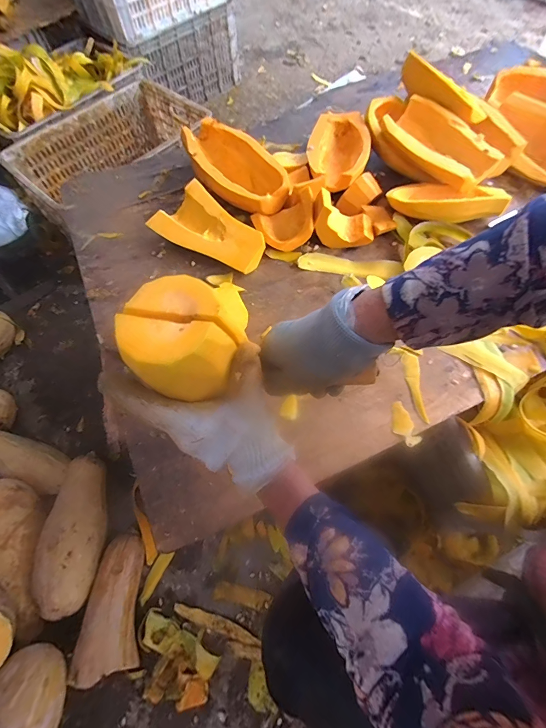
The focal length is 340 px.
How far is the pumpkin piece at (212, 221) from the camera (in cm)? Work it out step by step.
Edge pixels: (179, 208), (254, 270)
Real size ~ 16.9 cm
Apparent size = sqrt((254 - 179)**2 + (270 - 208)**2) = 97 px
Distance = focal length * real size / apparent size = 340 * 16.9 / 97 = 59.2 cm
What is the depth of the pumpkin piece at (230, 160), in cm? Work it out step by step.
Edge pixels: (182, 127), (285, 202)
Real size ~ 23.8 cm
Apparent size = sqrt((285 - 182)**2 + (202 - 127)**2) = 127 px
Distance = focal length * real size / apparent size = 340 * 23.8 / 127 = 63.7 cm
